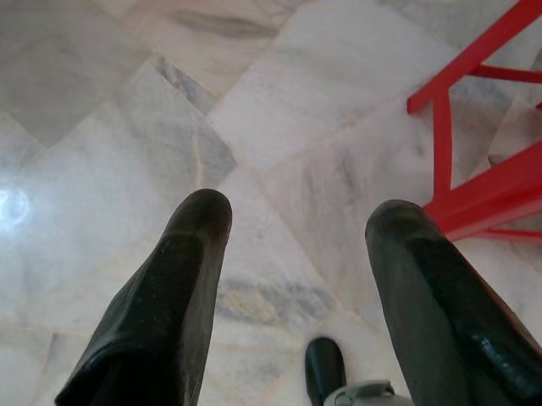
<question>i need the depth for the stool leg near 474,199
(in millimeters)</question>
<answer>~492mm</answer>
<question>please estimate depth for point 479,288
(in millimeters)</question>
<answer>~64mm</answer>
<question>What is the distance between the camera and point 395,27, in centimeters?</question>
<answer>~83.6cm</answer>
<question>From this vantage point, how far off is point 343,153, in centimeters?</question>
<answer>~72.7cm</answer>
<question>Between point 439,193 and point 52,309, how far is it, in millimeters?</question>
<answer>~744mm</answer>
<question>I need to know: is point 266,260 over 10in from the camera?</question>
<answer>Yes</answer>
